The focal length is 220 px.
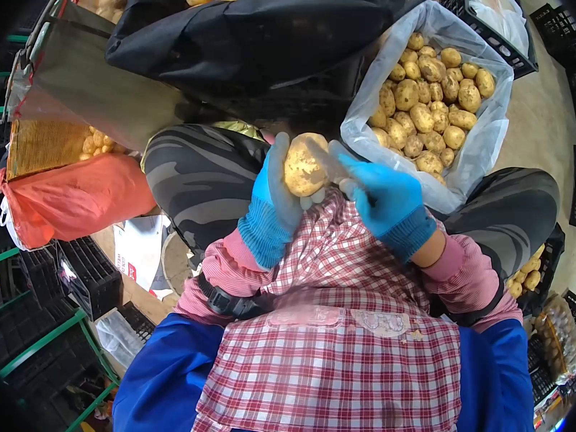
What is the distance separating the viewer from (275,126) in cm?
66.9

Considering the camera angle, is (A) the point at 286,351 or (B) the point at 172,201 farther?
(B) the point at 172,201

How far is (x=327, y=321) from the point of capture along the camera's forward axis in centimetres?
19.1

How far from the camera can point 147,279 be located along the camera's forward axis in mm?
948

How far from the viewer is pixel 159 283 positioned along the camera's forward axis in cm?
75.1

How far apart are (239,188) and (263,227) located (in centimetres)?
8.0

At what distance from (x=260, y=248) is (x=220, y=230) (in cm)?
7.2

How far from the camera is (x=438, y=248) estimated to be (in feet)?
0.73

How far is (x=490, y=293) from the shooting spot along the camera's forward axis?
0.19m

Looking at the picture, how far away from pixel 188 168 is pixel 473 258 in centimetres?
40.0

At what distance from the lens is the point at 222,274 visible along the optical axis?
276mm

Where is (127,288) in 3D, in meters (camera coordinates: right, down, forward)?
(-0.962, 0.434, 1.015)

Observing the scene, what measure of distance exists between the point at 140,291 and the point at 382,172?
1279mm

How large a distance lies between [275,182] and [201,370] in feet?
0.74

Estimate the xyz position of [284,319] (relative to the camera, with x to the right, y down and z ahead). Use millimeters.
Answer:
(-4, 102, 202)

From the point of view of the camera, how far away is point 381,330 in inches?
6.95

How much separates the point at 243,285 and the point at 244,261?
38 mm

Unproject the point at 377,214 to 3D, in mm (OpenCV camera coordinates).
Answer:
(102, -1, 238)

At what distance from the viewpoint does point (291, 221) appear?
11.30 inches
